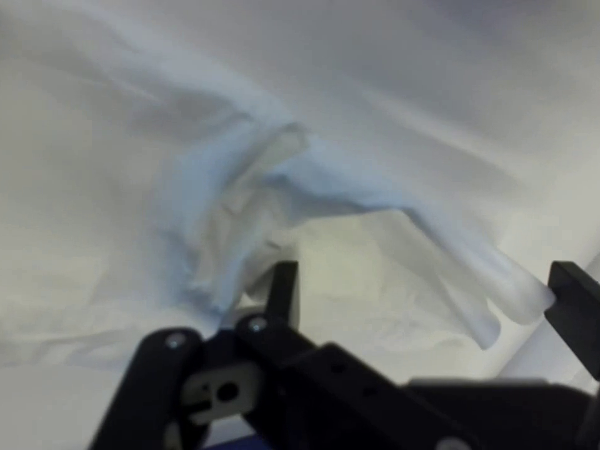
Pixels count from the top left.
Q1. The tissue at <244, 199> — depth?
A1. 5.7 in

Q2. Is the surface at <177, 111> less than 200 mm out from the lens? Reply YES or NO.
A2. YES

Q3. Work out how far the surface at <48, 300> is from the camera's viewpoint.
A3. 5.8 in

